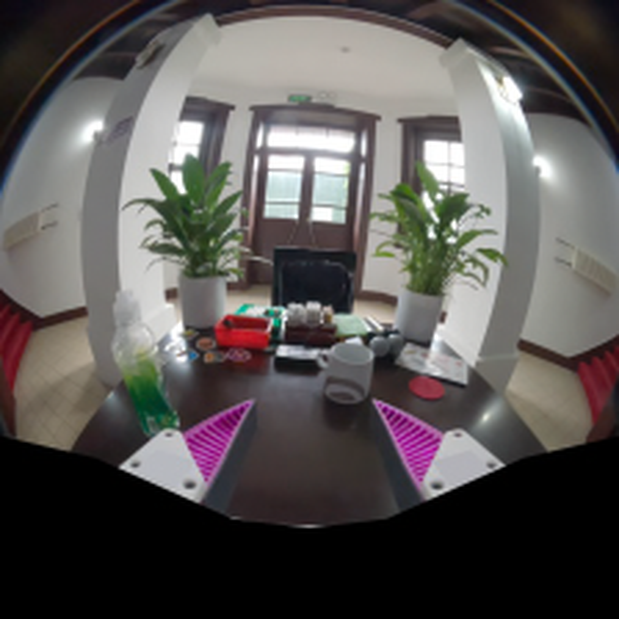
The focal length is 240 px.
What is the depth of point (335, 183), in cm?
342.9
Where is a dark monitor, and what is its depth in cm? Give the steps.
Position in the image: (310, 280)
Endpoints: (275, 274), (352, 282)
Span in pixels = sqrt((352 - 275)^2 + (282 - 274)^2) = 77 px
Real span ≈ 37.0 cm
Distance from the camera = focal length * real span / span in pixels = 240 * 37.0 / 77 = 115.3 cm
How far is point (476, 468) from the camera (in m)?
0.056
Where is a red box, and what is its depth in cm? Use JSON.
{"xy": [244, 335], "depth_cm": 58.5}
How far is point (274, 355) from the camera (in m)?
0.577
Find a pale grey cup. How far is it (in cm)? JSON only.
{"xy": [346, 374], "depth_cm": 40.7}
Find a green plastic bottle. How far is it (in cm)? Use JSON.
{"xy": [145, 382], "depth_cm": 22.4}
